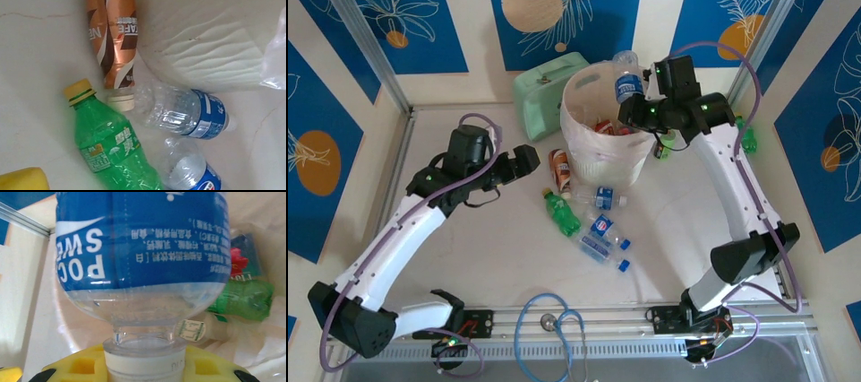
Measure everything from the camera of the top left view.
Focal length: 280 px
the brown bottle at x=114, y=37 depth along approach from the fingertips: 241 mm.
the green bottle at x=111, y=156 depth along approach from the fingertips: 156 mm.
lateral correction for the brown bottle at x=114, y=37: Left.
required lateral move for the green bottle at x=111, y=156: Left.
